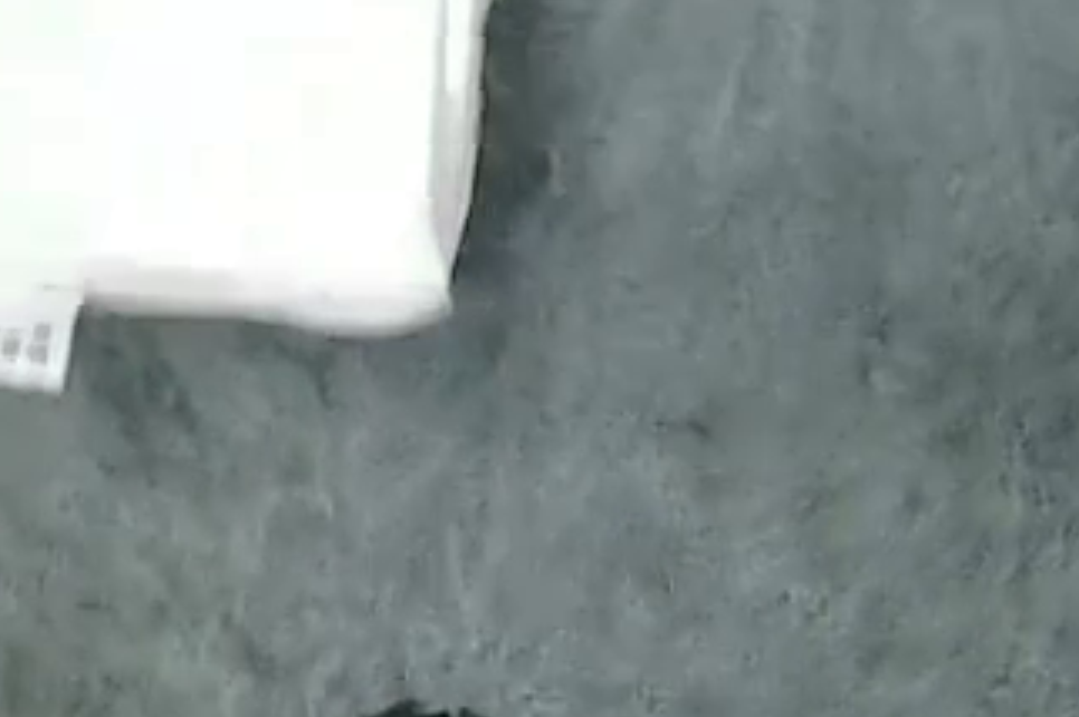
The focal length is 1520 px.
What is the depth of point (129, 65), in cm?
21.2
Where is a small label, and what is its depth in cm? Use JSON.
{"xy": [8, 340], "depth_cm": 21.4}
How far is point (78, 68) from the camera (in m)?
0.21
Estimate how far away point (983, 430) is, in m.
0.24
